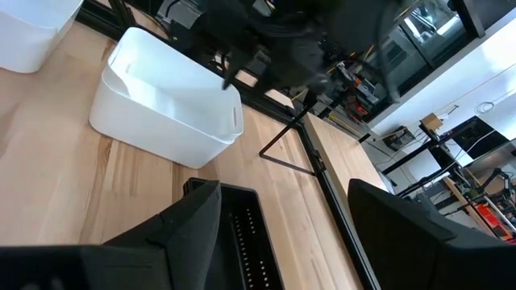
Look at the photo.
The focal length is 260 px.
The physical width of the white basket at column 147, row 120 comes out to 187 mm.
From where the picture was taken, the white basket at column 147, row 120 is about 344 mm away.
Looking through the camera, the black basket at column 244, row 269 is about 347 mm away.
